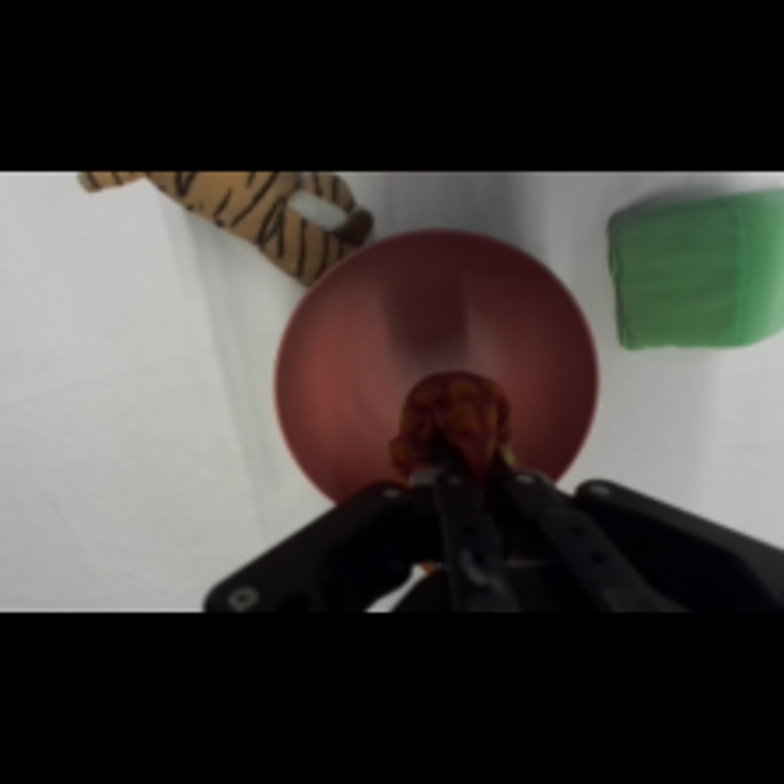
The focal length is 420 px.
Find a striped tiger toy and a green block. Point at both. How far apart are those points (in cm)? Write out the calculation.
Striped tiger toy: pixel (306, 225), depth ≈ 21.0 cm
Green block: pixel (708, 274), depth ≈ 22.0 cm
Difference in the image plane ≈ 20.8 cm
Depth difference = 22.0 - 21.0 = 1.0 cm
Total distance = √(difference in the image plane² + depth difference²) = √(20.8² + 1.0²) = 20.8 cm
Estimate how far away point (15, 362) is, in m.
0.295
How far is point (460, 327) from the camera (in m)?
0.271
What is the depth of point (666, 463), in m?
0.293
